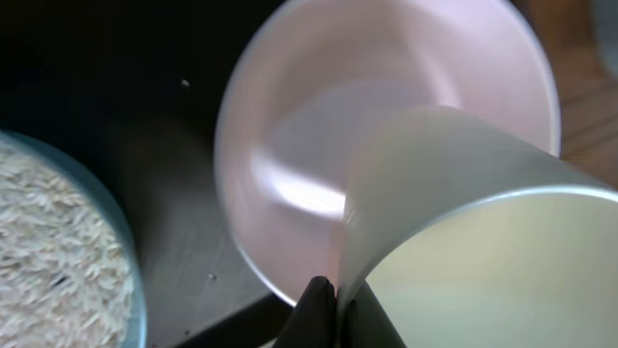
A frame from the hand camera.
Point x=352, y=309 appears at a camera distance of 8 cm.
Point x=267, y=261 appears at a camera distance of 13 cm.
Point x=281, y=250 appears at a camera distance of 14 cm.
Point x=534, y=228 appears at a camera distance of 12 cm.
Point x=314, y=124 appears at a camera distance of 16 cm.
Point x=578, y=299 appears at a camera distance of 11 cm.
